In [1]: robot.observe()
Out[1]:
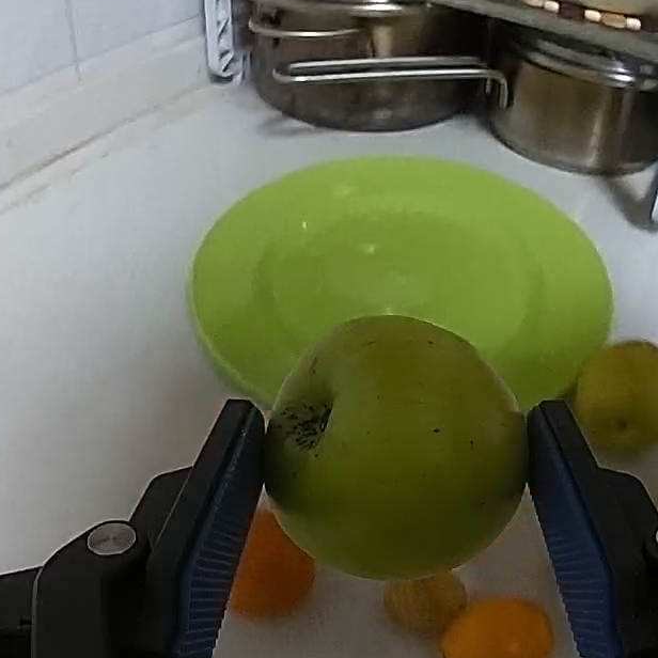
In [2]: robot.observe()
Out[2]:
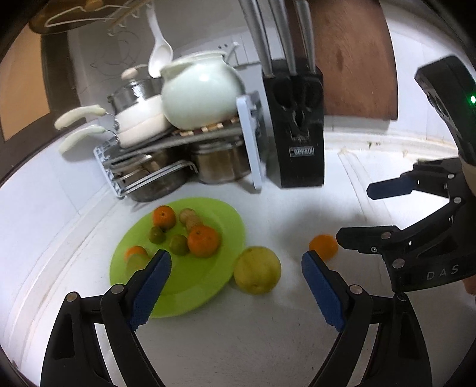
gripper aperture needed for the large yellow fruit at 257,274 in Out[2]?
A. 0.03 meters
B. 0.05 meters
B
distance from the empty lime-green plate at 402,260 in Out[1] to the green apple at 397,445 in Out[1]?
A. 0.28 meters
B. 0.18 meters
A
